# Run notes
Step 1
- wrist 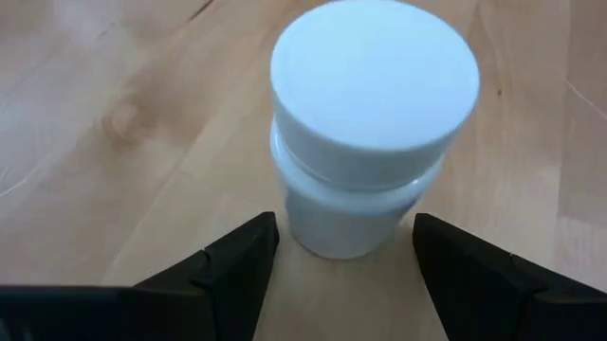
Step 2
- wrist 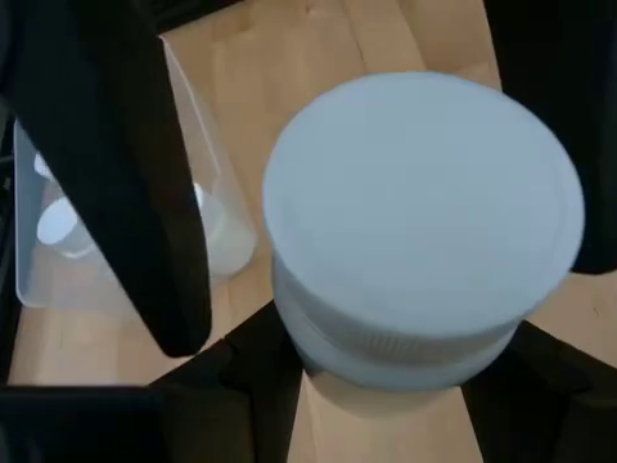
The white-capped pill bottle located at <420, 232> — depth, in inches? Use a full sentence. The distance from the camera to the white-capped pill bottle located at <420, 232> is 1.8 inches.
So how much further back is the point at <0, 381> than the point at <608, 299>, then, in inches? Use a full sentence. The point at <0, 381> sits deeper in the scene than the point at <608, 299>, by 4.1 inches.
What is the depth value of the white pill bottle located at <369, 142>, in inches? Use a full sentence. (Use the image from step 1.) The distance from the camera to the white pill bottle located at <369, 142> is 1.7 inches.
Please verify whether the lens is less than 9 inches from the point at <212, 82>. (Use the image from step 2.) No
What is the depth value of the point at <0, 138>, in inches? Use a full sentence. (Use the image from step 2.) The range from the camera to the point at <0, 138> is 81.6 inches.
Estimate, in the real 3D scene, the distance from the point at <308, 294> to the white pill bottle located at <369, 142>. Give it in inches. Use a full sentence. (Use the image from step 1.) The 3D distance between the point at <308, 294> and the white pill bottle located at <369, 142> comes to 2.7 inches.
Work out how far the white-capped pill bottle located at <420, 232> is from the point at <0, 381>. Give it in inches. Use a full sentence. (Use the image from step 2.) Measured point to point, the white-capped pill bottle located at <420, 232> and the point at <0, 381> are 15.6 inches apart.
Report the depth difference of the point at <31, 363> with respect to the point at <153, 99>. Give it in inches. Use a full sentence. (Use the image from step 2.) The depth gap between the point at <153, 99> and the farther point at <31, 363> is 10.7 inches.
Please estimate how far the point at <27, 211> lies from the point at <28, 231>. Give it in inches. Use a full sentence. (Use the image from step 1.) Taking depth into account, the point at <27, 211> and the point at <28, 231> are 0.3 inches apart.
